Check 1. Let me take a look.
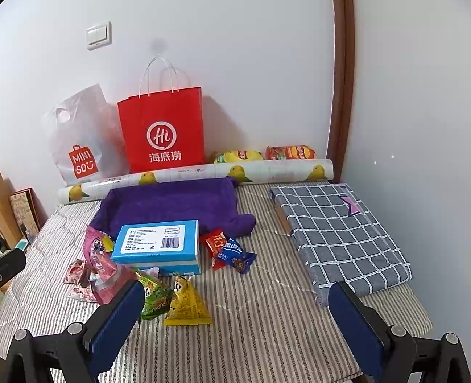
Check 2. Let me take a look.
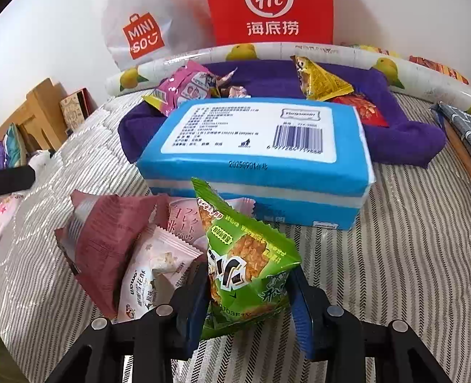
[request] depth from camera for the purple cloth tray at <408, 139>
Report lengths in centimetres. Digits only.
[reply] 15.8
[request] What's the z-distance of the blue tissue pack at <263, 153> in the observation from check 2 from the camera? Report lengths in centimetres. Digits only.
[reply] 12.5
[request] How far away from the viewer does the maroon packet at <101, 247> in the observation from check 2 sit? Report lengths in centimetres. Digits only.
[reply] 11.6
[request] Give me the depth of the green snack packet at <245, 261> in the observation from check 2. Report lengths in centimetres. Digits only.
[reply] 8.3
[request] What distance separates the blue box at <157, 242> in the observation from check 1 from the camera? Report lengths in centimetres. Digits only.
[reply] 35.5
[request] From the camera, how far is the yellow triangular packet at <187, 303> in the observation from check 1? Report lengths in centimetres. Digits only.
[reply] 27.6
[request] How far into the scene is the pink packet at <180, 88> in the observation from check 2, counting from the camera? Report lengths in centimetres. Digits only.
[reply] 24.8
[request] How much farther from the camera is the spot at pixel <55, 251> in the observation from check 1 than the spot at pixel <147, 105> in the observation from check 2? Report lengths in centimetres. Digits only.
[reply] 13.1
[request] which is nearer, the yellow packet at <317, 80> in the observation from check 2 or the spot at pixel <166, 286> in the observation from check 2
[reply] spot at pixel <166, 286> in the observation from check 2
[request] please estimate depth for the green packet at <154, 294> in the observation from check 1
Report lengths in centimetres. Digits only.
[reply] 26.9
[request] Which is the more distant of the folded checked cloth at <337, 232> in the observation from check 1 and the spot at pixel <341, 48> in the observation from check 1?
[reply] spot at pixel <341, 48> in the observation from check 1
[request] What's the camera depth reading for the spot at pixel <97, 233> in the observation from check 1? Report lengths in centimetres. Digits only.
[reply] 35.0
